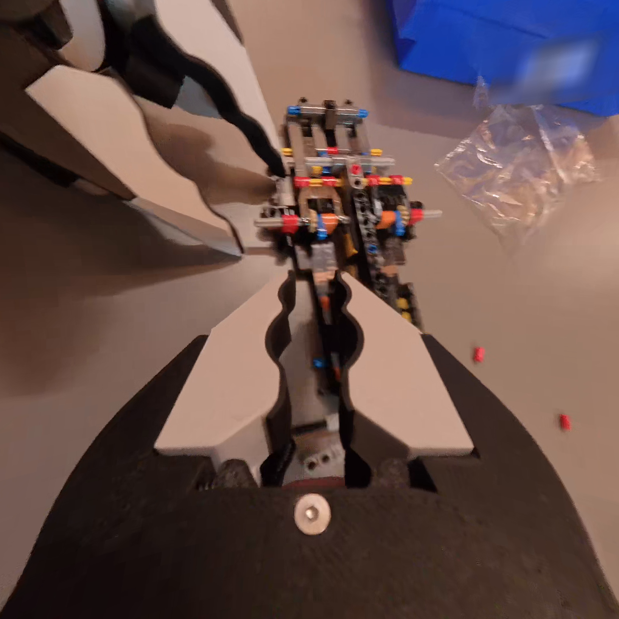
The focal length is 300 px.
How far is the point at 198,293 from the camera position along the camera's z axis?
0.171 metres

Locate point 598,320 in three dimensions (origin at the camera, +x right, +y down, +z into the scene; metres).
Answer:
(0.244, 0.009, 0.252)

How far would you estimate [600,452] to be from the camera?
0.224 m

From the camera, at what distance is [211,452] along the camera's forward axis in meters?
0.064

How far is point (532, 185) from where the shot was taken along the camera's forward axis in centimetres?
25.8

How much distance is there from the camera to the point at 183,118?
0.619ft

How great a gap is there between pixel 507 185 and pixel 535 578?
28.6cm

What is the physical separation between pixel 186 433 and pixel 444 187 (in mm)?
248

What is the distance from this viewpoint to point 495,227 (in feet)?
0.791

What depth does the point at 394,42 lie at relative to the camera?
0.825 ft

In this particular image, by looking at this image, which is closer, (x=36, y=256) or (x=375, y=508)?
(x=375, y=508)

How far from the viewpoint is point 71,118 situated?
0.335 ft

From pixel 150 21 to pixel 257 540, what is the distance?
164 millimetres

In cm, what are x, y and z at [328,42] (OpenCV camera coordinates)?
(1.5, -20.7, 23.2)

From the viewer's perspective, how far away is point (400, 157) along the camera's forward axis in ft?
0.752

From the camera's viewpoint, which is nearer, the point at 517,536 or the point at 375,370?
the point at 517,536

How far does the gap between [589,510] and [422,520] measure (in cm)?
26.3

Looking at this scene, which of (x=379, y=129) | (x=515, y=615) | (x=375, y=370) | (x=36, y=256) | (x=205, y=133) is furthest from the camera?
(x=379, y=129)

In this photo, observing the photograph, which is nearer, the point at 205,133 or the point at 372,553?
the point at 372,553

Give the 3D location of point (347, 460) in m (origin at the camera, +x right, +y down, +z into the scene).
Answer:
(0.022, 0.085, 0.173)

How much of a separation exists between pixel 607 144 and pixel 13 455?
20.68 inches

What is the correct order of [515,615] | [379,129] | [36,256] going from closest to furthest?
[515,615]
[36,256]
[379,129]

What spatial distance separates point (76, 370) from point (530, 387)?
28.3 centimetres
